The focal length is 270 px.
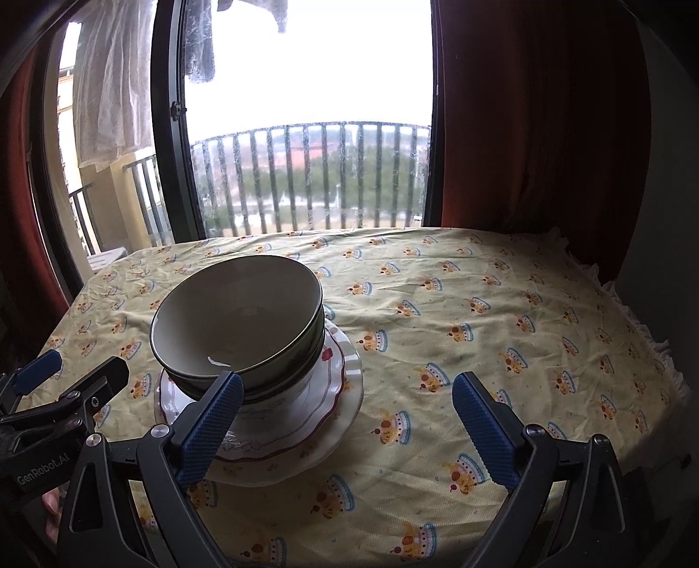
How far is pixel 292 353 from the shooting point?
0.464ft

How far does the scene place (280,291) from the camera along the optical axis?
20.7 cm

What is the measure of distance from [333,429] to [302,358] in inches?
2.92

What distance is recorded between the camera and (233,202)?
2.407ft

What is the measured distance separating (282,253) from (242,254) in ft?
0.29

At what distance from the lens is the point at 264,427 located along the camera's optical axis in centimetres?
18.3

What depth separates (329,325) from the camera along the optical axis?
28.6 cm

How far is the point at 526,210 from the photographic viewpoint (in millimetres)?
528

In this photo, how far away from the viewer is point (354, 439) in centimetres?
22.0

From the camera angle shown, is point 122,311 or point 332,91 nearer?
point 122,311

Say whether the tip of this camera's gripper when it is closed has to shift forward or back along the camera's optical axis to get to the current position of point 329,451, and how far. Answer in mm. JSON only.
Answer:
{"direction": "forward", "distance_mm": 46}

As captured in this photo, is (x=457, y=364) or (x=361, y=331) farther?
(x=361, y=331)

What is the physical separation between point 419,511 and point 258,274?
237mm

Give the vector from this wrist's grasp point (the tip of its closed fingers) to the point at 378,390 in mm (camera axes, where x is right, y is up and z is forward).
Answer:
(30, -56, 135)

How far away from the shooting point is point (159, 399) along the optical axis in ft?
0.61

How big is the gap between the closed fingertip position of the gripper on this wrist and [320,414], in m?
0.08

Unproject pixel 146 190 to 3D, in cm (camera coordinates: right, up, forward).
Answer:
(-190.9, 103.9, 186.4)

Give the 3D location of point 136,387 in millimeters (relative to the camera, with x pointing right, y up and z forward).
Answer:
(-262, -109, 246)

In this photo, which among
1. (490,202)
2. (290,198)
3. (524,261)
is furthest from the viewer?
(290,198)

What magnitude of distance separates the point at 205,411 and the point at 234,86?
2.672ft

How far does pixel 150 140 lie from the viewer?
1010 mm

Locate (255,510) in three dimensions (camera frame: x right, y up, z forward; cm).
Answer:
(-7.5, -17.1, 16.0)

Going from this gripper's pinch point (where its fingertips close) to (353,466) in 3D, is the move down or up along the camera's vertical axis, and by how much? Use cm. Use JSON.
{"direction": "down", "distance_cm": 10.5}

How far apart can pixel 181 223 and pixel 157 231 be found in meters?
2.07

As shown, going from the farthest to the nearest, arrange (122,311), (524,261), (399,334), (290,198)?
(290,198)
(524,261)
(122,311)
(399,334)

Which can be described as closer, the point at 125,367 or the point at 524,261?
the point at 125,367

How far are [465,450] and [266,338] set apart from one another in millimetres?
202
